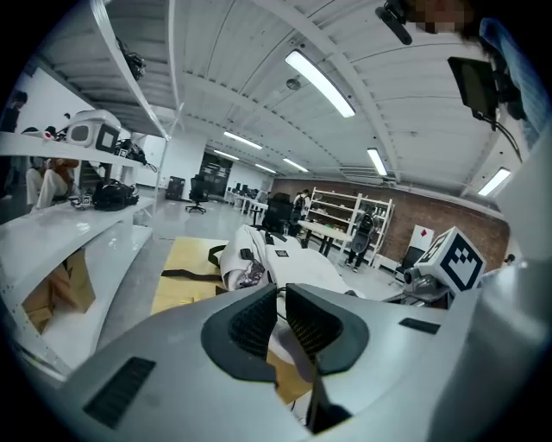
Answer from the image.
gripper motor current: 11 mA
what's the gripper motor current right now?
the gripper motor current is 11 mA.
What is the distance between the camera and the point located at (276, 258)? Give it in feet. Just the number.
1.2
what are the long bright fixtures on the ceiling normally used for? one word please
lighting
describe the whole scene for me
it's a large indoor workspace with a white ceiling, a brick wall at the back and shelving on the left and in the distance. a few people are around the room, along with tables and office chairs. in front, the gripper's dark jaws point toward a soft white item near a yellow surface.
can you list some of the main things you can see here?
there are white shelves, tables, office chairs, ceiling lights, a white cube with a black and white marker, a white bag-like item and a few people.
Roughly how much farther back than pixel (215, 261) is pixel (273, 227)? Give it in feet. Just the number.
6.7
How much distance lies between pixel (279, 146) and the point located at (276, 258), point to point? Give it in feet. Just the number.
15.3
